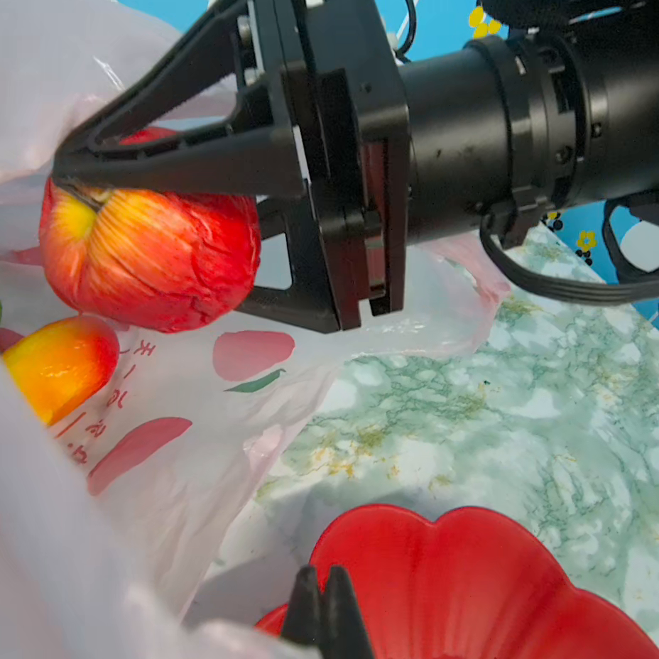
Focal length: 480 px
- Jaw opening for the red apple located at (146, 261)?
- About 4.0 cm.
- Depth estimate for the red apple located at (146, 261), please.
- It's roughly 14.1 cm from the lens.
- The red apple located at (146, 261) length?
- close to 6.8 cm
